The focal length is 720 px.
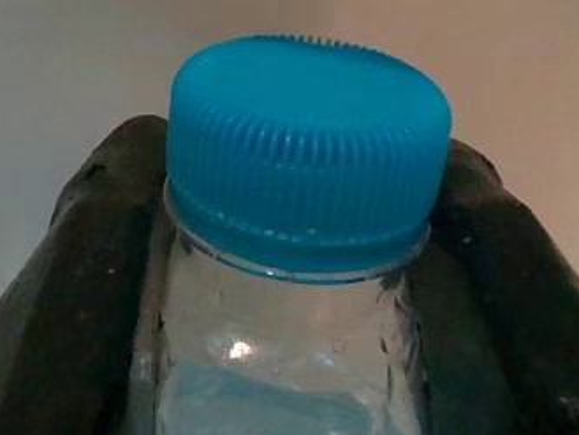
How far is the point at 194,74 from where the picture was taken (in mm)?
72

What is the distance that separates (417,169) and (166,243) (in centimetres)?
2.6

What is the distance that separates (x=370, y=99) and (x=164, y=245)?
2.5 centimetres

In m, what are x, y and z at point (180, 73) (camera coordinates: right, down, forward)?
(-0.012, -0.015, 0.073)

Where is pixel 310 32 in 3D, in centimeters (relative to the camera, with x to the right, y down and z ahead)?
(0.3, -2.6, 9.7)

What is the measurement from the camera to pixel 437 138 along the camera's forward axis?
7.1cm

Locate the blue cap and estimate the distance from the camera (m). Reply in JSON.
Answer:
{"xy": [307, 152], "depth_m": 0.065}

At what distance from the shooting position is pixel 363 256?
0.071 metres

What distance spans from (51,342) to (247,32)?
56mm

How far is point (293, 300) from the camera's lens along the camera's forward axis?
2.84 inches

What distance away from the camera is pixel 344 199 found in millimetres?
67

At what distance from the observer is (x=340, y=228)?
68 millimetres

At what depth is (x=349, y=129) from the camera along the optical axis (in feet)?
0.216

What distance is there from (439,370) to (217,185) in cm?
2.9

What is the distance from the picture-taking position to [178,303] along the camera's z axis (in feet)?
0.245
